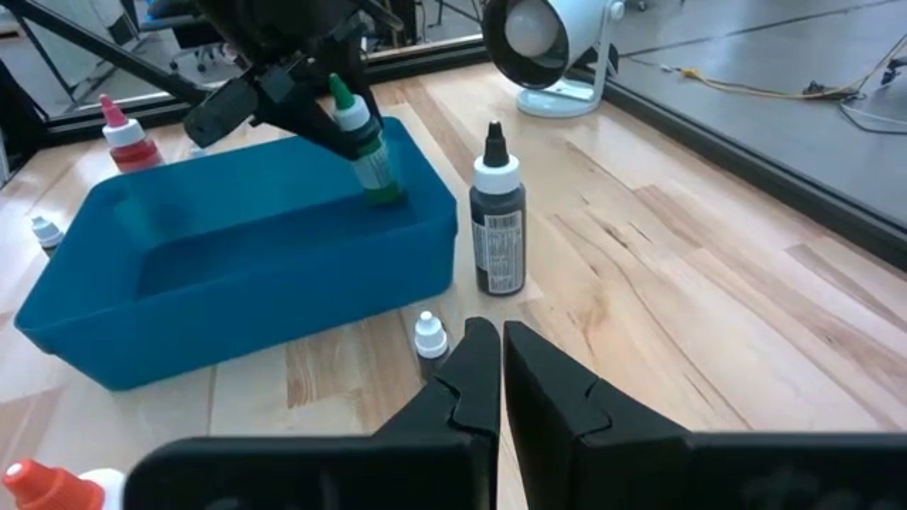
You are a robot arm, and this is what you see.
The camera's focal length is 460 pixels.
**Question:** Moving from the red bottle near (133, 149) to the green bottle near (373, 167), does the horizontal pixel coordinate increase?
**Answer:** Yes

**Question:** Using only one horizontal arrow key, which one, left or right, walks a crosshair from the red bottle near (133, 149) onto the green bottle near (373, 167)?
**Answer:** Right

